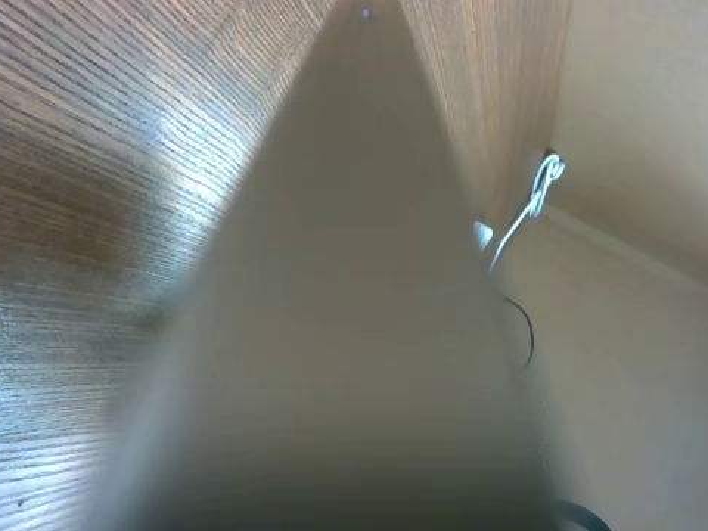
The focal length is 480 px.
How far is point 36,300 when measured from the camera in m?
0.176

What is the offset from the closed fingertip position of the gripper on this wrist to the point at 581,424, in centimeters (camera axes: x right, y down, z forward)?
(42.5, 26.2, 78.4)

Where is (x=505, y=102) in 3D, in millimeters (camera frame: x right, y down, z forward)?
(158, -170, 495)

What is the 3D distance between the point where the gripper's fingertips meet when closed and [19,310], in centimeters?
14.6

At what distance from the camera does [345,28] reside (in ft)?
0.776

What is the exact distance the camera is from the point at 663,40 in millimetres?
475

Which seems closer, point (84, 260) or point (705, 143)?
point (84, 260)

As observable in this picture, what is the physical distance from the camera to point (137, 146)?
0.582 ft

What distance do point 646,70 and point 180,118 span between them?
1.786ft

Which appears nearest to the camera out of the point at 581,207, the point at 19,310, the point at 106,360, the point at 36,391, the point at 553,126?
the point at 19,310

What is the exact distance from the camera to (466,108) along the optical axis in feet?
1.376

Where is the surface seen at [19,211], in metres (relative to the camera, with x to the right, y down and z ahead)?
(-0.108, -0.017, 0.155)

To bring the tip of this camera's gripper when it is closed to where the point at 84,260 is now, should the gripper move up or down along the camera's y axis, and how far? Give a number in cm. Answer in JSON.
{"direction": "up", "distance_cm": 3.6}

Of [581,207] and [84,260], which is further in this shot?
[581,207]

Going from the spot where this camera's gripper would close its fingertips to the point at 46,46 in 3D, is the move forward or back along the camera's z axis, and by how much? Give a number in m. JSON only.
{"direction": "forward", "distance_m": 0.041}

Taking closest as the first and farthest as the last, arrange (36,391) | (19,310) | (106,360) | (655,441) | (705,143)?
1. (19,310)
2. (36,391)
3. (106,360)
4. (705,143)
5. (655,441)

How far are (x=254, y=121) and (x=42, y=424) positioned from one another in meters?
0.164

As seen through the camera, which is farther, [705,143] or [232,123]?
[705,143]

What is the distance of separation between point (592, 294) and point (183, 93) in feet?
3.114

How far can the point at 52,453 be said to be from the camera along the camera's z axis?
8.91 inches

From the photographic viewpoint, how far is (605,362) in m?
0.907

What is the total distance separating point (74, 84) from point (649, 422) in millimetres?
1012

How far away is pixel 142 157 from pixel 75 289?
0.192 feet

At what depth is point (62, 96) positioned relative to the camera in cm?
14.7

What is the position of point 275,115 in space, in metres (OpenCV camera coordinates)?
(-0.037, -0.071, 0.228)

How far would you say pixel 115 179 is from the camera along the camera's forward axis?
0.177 metres

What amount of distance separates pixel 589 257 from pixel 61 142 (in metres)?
1.001
